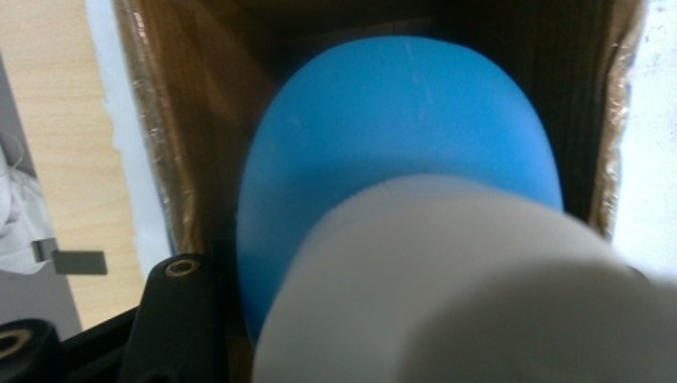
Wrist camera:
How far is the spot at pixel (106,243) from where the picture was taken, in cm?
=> Around 28.3 cm
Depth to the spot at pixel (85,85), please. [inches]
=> Around 9.9 in
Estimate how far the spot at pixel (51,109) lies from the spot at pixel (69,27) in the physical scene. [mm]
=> Around 62 mm
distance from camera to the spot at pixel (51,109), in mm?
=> Around 259 mm
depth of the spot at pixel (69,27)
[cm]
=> Around 24.1 cm
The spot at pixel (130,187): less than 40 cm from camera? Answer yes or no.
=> Yes
